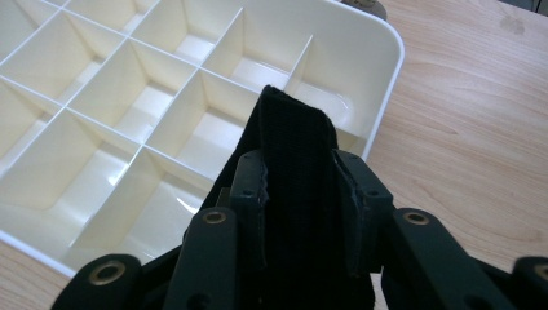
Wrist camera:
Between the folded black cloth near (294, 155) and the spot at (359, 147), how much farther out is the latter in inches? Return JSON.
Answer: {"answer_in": 2.4}
